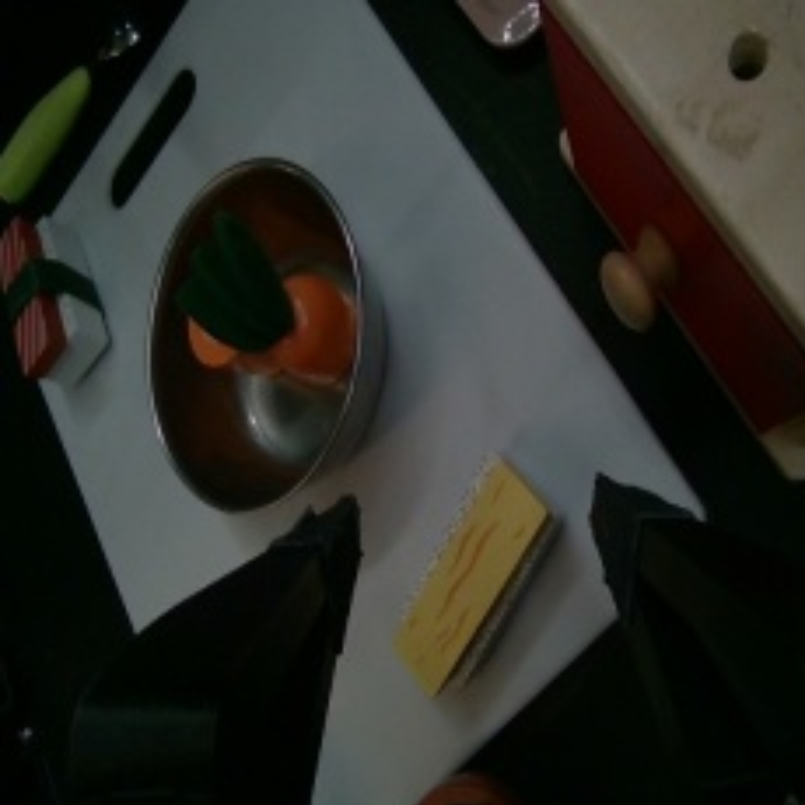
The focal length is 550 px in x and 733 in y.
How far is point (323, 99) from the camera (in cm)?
30.4
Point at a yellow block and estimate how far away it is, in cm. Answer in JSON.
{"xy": [481, 572], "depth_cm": 22.0}
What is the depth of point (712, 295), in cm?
16.8
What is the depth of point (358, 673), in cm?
26.2
